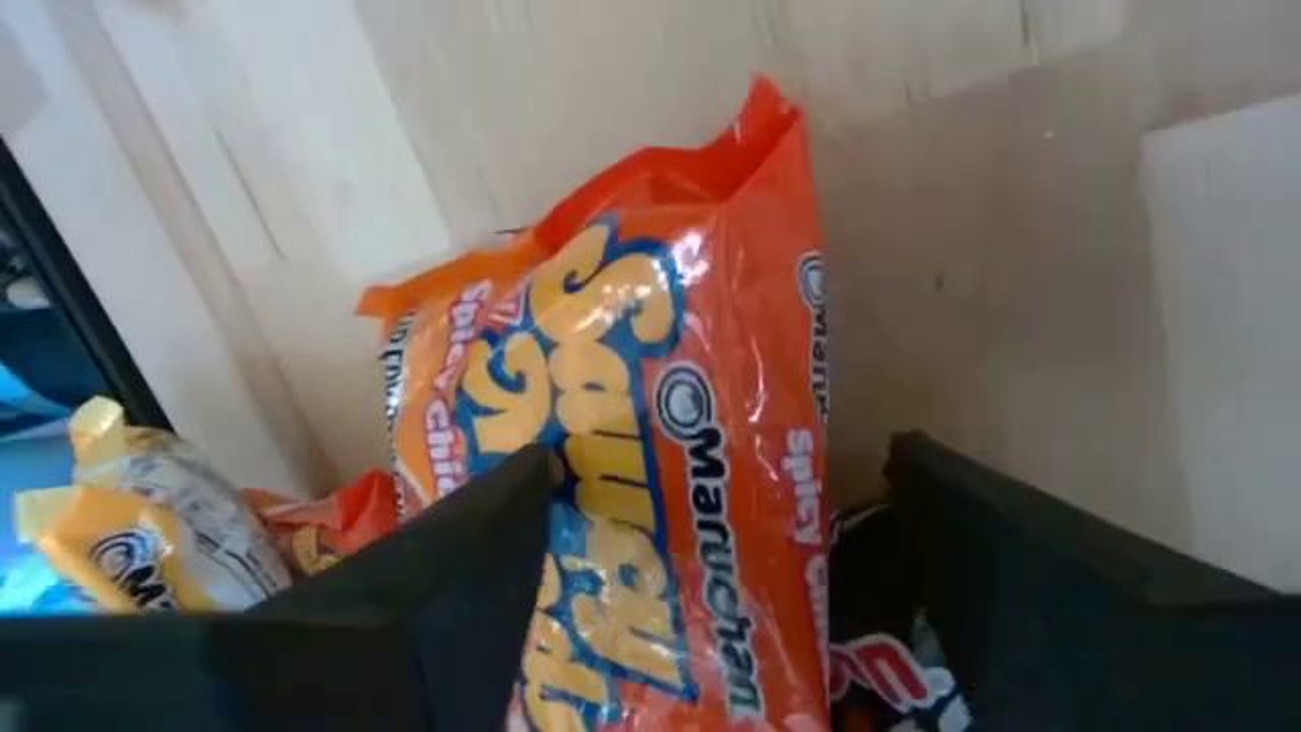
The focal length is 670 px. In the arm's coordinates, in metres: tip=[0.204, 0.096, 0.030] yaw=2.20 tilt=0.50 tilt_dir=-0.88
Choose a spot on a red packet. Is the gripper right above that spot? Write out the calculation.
Red packet: at (651, 440)
Where the gripper would land: (713, 479)
Gap right in the picture ≈ -0.003 m
Gap up in the picture ≈ 0.013 m
Picture right, in the arm's axes = (cos(yaw), sin(yaw)) = (cos(2.20), sin(2.20)) = (-0.589, 0.808)
Picture up, in the arm's axes = (-sin(yaw), cos(yaw)) = (-0.808, -0.589)
Move = gap right · picture right + gap up · picture up = -0.003 · (-0.589, 0.808) + 0.013 · (-0.808, -0.589) = (-0.009, -0.010) m
New position = tip + move = (0.204, 0.096) + (-0.009, -0.010) = (0.195, 0.086) m
Length of the move = √((-0.009)² + (-0.010)²) = 0.013 m
Lined up (within 0.02 m)? 0.013 < 0.02, so yes
